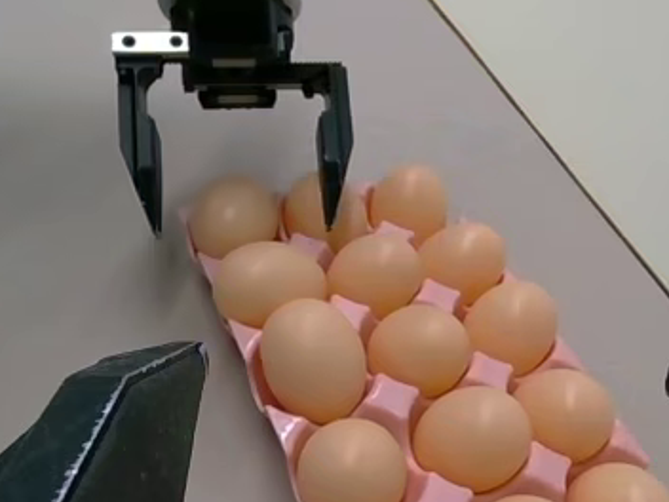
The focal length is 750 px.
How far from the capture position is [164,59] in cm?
33.5

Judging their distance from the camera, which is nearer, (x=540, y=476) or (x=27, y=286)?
(x=540, y=476)

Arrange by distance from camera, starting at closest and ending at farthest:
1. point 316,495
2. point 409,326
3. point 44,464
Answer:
point 44,464, point 316,495, point 409,326

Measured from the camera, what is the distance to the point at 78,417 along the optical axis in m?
0.07

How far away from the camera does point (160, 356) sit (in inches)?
3.53

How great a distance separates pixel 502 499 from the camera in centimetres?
25.7

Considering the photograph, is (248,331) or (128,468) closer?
(128,468)

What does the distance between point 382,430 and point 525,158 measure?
0.937 feet

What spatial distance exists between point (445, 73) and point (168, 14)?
27.4cm

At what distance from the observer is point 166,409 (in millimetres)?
86

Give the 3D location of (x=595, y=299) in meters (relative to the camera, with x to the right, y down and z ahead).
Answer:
(0.141, 0.026, 0.396)

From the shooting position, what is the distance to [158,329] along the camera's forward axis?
0.34 metres

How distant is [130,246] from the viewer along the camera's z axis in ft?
1.24

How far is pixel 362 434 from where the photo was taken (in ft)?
0.84

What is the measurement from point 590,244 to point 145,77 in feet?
0.85

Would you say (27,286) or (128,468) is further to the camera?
(27,286)

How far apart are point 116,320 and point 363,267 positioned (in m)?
0.11

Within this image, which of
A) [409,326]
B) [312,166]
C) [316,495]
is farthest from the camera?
[312,166]

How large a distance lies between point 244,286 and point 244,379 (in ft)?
0.15

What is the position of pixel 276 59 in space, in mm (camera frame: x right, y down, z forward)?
(-26, -86, 353)

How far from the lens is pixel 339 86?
0.35 metres

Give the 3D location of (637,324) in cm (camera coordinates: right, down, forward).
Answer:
(16.1, 3.8, 38.5)

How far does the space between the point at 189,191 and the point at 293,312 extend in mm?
153
